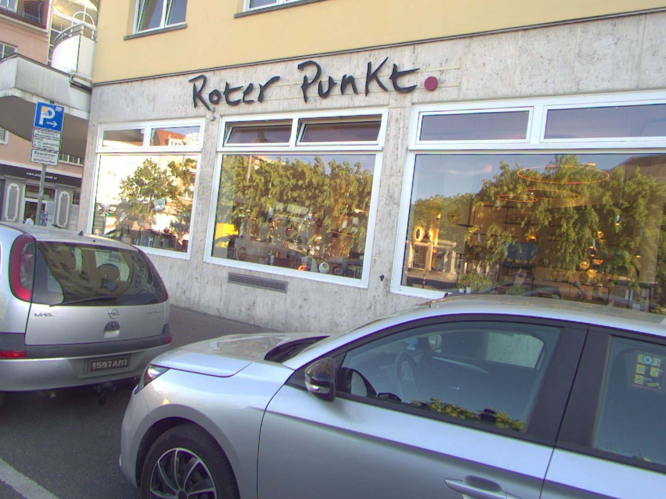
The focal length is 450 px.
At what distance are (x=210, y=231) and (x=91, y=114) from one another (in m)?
4.56

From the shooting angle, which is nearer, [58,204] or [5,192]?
[5,192]

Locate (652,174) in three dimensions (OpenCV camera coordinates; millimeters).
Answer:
(6002, -1352, 8821)

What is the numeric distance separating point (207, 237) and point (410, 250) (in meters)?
3.72

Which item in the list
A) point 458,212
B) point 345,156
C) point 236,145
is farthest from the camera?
point 458,212

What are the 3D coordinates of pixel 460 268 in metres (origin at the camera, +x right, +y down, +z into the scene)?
(3.17, 0.47, 11.38)

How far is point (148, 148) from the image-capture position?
29.7 ft

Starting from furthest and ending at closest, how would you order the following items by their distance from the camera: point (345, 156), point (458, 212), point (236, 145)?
point (458, 212), point (236, 145), point (345, 156)

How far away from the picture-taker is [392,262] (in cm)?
647

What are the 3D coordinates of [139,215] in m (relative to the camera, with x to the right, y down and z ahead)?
(-4.05, -0.68, 9.26)

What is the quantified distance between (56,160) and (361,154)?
5.10 metres

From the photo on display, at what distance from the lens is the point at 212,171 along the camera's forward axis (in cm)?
815

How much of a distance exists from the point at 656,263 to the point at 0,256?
353 inches

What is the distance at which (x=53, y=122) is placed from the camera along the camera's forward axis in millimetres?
7337

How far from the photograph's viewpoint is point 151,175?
11208 mm

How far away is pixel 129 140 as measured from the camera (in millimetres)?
10647

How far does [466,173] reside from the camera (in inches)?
449

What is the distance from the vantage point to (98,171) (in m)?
9.75

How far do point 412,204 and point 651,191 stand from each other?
589cm

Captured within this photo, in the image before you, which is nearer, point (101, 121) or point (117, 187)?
point (101, 121)

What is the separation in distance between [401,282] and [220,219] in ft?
12.4

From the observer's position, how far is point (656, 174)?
28.3 feet

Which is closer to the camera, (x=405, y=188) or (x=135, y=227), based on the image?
(x=405, y=188)
